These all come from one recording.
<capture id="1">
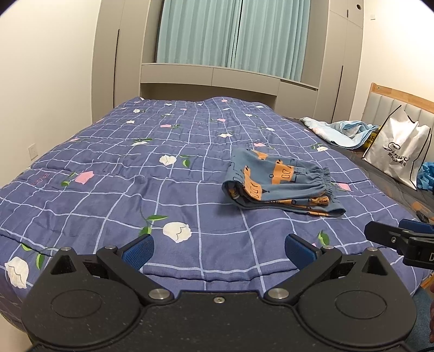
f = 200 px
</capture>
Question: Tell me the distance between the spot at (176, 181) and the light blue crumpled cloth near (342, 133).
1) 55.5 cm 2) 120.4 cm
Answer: 2) 120.4 cm

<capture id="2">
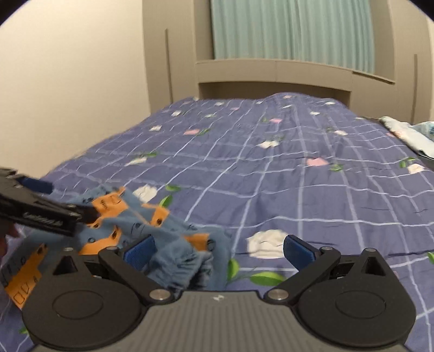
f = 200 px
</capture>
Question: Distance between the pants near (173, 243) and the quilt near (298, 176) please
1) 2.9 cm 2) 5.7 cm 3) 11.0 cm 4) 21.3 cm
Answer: 4) 21.3 cm

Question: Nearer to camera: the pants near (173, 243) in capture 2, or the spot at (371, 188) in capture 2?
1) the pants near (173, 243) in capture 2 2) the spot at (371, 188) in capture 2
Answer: 1) the pants near (173, 243) in capture 2

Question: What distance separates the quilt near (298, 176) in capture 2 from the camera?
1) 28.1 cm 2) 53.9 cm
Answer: 1) 28.1 cm

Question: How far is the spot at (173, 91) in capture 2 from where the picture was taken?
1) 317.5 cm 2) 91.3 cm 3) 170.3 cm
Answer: 3) 170.3 cm

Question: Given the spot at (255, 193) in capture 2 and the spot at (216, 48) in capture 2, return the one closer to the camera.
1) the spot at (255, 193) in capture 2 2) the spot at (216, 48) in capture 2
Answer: 1) the spot at (255, 193) in capture 2

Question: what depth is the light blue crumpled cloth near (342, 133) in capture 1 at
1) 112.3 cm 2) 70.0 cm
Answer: 1) 112.3 cm

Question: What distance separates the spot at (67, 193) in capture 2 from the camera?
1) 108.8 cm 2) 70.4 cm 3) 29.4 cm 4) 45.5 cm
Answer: 3) 29.4 cm

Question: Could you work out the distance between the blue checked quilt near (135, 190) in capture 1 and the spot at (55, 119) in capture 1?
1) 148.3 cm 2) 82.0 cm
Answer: 1) 148.3 cm

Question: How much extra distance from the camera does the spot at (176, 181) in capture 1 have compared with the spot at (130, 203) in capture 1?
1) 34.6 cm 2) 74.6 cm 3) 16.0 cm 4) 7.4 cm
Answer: 4) 7.4 cm

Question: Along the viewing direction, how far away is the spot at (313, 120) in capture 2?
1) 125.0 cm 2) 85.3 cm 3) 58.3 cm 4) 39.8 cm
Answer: 3) 58.3 cm

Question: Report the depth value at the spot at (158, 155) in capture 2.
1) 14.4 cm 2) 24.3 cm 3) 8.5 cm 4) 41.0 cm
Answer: 4) 41.0 cm

